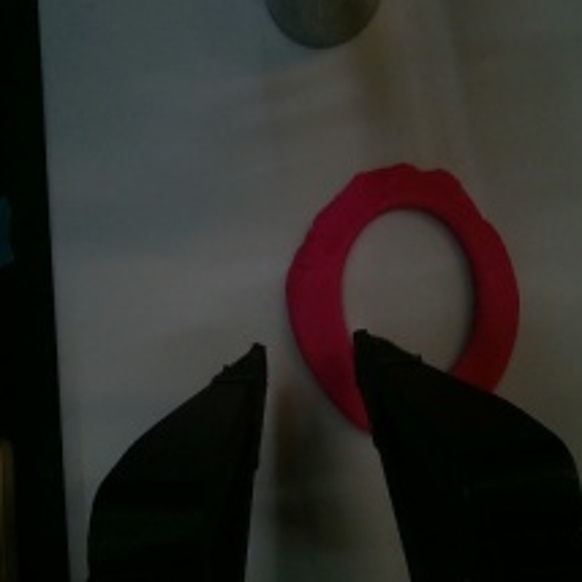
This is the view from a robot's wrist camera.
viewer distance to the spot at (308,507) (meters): 0.171
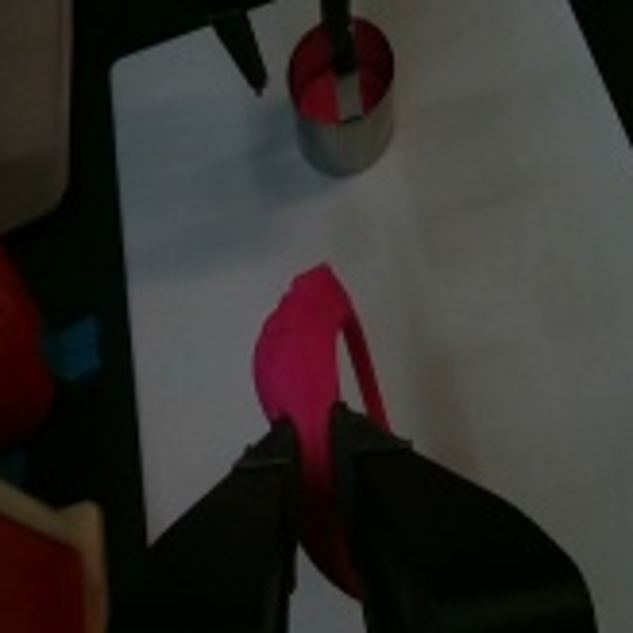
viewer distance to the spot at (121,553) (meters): 0.284
